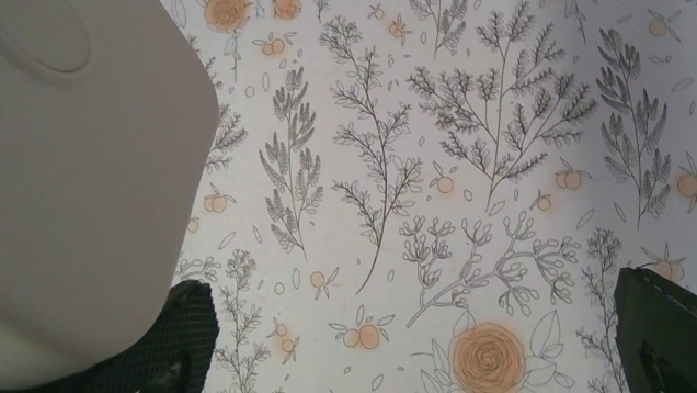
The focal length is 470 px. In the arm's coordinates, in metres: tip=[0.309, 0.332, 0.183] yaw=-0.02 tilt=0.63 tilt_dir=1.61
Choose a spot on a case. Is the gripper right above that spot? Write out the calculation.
Case: pixel (53, 152)
Where the gripper would land: (435, 250)
Offset right in the image: about -0.046 m
Offset up in the image: about 0.025 m
Image right, in the arm's axes = (cos(yaw), sin(yaw)) = (cos(-0.02), sin(-0.02)) = (1.000, -0.020)
Image up, in the arm's axes = (-sin(yaw), cos(yaw)) = (0.020, 1.000)
Move = offset right * image right + offset up * image up = -0.046 * (1.000, -0.020) + 0.025 * (0.020, 1.000) = (-0.045, 0.026) m
Goal = tip + move = (0.309, 0.332) + (-0.045, 0.026) = (0.264, 0.358) m
Length of the move = sqrt((-0.045)^2 + 0.026^2) = 0.052 m
Lined up (within 0.02 m)? 0.052 >= 0.02, so no
